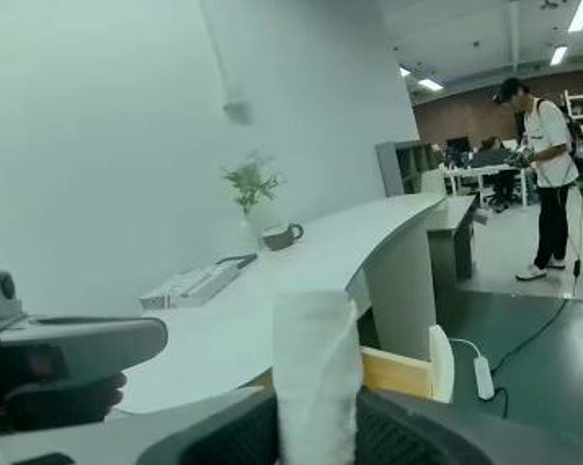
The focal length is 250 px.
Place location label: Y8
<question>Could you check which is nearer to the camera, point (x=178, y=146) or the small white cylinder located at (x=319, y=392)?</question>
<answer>The small white cylinder located at (x=319, y=392).</answer>
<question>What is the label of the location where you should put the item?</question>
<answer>The location label is Y8.</answer>
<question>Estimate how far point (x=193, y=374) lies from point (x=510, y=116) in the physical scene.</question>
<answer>6.217 metres.</answer>
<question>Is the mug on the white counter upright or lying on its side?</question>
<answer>The mug is upright.</answer>
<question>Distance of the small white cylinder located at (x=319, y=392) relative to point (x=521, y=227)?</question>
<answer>3.684 metres.</answer>
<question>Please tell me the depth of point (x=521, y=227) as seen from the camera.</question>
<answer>2.380 metres.</answer>
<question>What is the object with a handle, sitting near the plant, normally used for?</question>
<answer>It is normally used for drinking beverages such as coffee or tea.</answer>
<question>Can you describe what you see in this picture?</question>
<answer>Your gripper is holding something white and soft-looking in front of a curved white counter with a mug, a plant and a flat box or book on it, while a person in a white shirt stands in an office area in the background.</answer>
